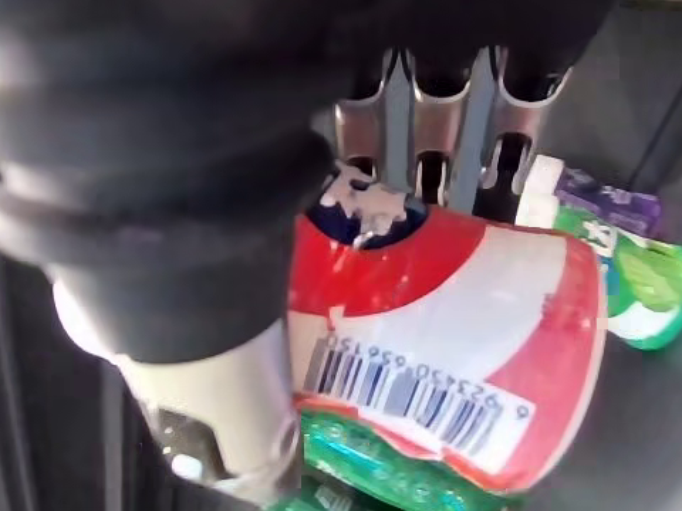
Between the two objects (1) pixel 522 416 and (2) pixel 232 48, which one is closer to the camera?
(2) pixel 232 48

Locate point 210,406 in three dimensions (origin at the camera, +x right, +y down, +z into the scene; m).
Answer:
(-0.022, 0.025, 0.073)

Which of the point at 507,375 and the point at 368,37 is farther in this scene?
the point at 507,375

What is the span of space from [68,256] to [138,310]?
0.037 feet

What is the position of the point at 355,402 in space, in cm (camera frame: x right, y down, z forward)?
(0.3, 3.0, 8.9)

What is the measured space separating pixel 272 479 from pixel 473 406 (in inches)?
1.66

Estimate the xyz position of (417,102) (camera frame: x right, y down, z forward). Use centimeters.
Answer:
(2.1, -4.2, 11.8)

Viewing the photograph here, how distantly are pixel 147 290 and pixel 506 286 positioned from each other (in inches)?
2.66

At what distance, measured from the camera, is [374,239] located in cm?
9.2

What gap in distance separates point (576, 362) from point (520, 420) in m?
0.016

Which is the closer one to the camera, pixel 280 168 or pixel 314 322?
pixel 280 168

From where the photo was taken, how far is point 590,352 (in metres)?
0.084

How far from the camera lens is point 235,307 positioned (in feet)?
0.208

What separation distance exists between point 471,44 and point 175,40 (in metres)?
0.053

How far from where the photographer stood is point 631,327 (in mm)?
229

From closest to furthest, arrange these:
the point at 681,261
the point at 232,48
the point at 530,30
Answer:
the point at 232,48
the point at 530,30
the point at 681,261

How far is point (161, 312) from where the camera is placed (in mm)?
61

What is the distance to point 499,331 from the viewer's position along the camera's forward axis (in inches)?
3.40

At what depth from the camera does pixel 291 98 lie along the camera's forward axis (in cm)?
5.2

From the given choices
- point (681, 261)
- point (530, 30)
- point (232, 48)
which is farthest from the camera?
point (681, 261)

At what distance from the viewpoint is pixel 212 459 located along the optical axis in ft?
0.258

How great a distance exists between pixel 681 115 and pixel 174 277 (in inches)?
13.42

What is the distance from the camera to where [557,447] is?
85mm
